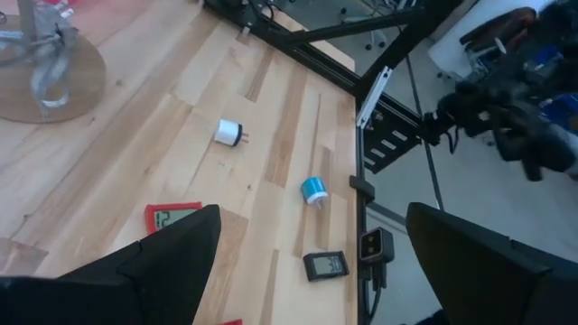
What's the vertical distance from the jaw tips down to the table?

263 millimetres

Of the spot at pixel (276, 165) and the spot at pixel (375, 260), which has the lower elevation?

the spot at pixel (276, 165)

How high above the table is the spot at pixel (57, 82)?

65 millimetres

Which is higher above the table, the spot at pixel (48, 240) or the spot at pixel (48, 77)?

the spot at pixel (48, 77)

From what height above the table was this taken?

344 millimetres

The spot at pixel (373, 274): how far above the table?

18 millimetres

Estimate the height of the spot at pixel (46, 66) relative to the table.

70 millimetres

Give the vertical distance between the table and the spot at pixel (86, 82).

35 millimetres

